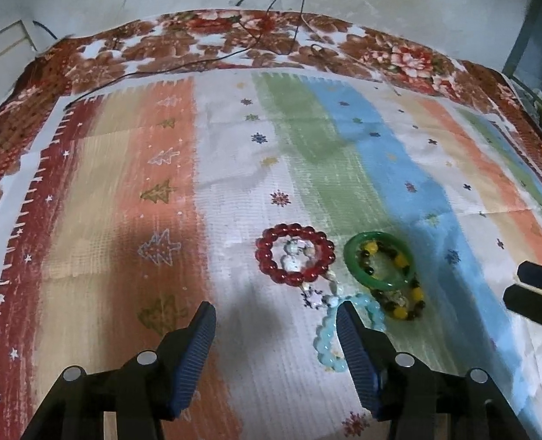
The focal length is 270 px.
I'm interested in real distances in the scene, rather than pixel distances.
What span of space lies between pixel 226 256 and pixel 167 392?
0.184 metres

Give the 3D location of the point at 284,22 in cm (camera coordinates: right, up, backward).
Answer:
(4.0, 64.8, -70.3)

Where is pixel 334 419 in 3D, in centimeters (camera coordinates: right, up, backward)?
(4.9, -15.4, -16.1)

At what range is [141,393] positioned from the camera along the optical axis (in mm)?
56

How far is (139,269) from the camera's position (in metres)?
0.223

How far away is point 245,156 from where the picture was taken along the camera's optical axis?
33.6 centimetres

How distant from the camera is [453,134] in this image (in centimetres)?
50.1

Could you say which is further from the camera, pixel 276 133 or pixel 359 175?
pixel 276 133

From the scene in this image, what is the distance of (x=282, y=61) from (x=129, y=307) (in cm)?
62.0

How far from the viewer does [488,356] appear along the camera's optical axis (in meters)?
0.192

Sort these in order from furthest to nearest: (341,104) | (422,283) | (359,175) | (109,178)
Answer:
(341,104) > (359,175) > (109,178) > (422,283)

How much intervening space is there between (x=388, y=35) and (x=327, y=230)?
908 mm

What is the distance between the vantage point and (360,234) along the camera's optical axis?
28.0 cm

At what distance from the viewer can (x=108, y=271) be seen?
21.7 centimetres

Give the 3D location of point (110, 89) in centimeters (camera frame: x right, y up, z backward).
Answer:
(-33.4, 28.1, -43.9)

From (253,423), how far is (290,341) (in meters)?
0.075

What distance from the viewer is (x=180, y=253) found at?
239 millimetres

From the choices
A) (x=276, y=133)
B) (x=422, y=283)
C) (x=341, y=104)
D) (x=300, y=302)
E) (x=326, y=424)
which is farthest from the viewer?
(x=341, y=104)

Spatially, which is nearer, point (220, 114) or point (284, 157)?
point (284, 157)

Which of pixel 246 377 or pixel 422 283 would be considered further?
pixel 422 283

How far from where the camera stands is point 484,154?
483 mm

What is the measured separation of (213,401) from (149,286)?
0.370 ft

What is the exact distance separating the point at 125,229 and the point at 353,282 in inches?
9.26
